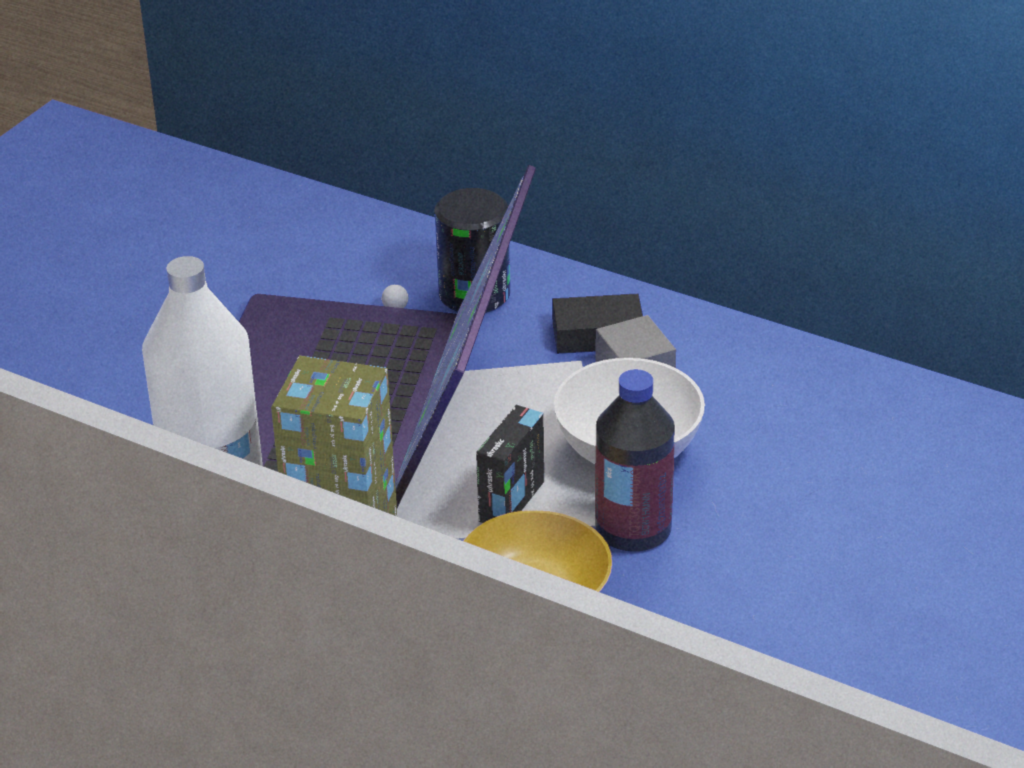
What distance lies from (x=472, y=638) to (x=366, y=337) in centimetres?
86.4

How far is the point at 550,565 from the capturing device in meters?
2.007

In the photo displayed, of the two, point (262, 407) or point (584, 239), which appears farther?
point (584, 239)

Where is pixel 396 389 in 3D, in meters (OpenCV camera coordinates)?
(-0.111, 0.005, 2.194)

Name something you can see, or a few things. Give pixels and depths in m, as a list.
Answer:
- ball (395, 296): 2.301 m

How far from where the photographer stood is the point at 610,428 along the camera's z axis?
195.8 centimetres

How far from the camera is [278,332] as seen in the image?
227.0 centimetres

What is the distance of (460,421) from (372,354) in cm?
12.7

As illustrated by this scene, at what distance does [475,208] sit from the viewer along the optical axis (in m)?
2.268

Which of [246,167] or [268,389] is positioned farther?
[246,167]

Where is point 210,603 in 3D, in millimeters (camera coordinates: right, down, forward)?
(-206, 150, 1555)

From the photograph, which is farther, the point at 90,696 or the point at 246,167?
the point at 246,167

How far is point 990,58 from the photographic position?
222.0 centimetres

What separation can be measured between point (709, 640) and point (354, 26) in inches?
56.39

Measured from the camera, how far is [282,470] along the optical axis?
188.6 cm

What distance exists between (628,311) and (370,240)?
0.322 metres

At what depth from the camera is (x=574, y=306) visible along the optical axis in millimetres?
2269

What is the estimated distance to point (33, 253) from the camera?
95.10 inches
